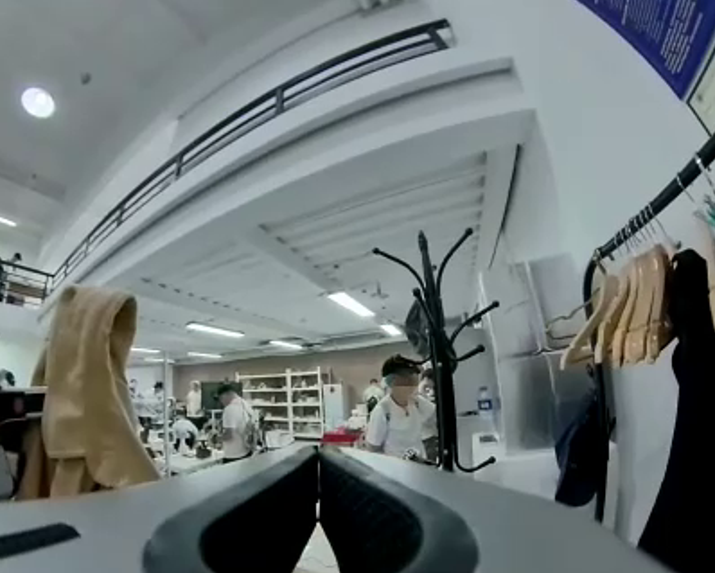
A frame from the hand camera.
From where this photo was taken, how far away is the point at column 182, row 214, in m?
1.72 m
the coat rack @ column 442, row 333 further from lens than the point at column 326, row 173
No
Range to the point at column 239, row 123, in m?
2.13 m
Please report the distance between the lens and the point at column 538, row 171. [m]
1.25 m
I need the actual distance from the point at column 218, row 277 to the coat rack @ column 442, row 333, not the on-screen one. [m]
2.96 m
